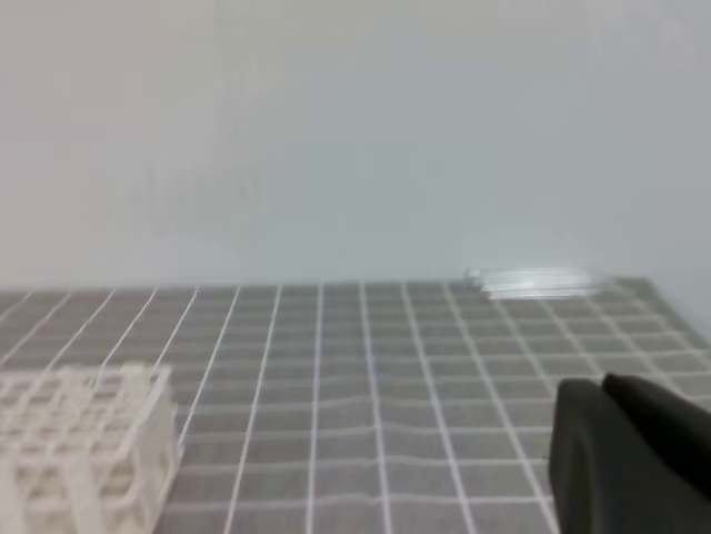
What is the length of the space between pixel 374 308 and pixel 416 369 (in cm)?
14.8

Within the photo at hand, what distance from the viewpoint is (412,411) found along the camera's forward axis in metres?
0.516

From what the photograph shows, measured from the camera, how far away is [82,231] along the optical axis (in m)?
0.776

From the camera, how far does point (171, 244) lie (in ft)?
2.561

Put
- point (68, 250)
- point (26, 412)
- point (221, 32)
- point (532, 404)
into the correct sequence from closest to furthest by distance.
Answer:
point (26, 412)
point (532, 404)
point (221, 32)
point (68, 250)

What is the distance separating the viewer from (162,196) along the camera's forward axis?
2.495 feet

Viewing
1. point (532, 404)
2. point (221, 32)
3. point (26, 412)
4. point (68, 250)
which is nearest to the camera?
point (26, 412)

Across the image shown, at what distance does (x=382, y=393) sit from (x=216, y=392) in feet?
0.443

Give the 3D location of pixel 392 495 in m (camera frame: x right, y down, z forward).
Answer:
(0.030, 0.129, 0.419)

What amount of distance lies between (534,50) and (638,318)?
29.2 cm

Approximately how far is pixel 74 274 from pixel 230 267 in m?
0.181

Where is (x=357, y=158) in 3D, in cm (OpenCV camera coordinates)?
(1.5, -14.0, 74.3)

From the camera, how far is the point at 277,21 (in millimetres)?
687

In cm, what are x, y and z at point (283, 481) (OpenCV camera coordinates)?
(-3.8, 12.5, 43.4)

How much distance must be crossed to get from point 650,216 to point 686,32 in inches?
7.69

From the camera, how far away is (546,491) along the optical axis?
0.423 metres

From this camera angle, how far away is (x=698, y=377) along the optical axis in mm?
561

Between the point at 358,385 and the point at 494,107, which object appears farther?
the point at 494,107

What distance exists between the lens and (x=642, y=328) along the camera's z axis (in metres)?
0.659

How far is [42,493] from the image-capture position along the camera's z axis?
0.362 meters

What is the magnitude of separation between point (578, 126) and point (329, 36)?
281 mm

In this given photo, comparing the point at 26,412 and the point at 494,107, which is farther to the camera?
the point at 494,107
